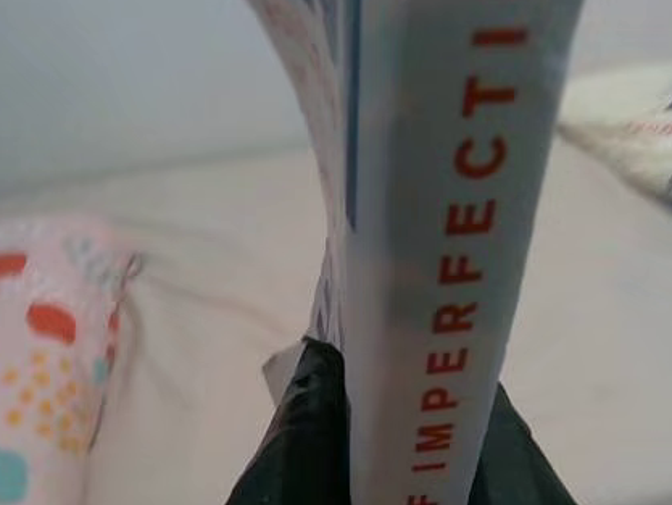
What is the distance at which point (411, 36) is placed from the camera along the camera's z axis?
0.051 meters

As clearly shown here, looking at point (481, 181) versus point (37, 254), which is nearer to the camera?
point (481, 181)

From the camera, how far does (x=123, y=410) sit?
0.711 metres

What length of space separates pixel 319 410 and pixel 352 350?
1.8cm

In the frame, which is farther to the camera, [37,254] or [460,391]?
[37,254]

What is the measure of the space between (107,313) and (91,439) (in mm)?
161

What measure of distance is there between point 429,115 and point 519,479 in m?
0.038

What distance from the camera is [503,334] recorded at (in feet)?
0.189

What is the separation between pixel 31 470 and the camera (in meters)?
0.533

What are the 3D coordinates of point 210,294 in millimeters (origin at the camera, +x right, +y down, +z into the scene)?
(-169, 56, 879)

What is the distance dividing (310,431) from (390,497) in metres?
0.013

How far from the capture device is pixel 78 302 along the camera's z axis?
2.415 feet

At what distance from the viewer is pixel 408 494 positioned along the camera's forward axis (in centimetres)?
6.3

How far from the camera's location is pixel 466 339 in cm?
5.7

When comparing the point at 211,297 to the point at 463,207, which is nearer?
the point at 463,207

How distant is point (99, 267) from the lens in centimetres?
80.6

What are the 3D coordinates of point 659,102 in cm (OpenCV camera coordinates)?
(52.7, -24.3, 111.5)

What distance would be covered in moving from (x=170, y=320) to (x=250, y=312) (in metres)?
0.106

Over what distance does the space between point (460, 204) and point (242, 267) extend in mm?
879

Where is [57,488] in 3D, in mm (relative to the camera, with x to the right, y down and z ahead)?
(-237, 200, 539)

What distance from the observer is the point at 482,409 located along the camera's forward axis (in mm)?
59
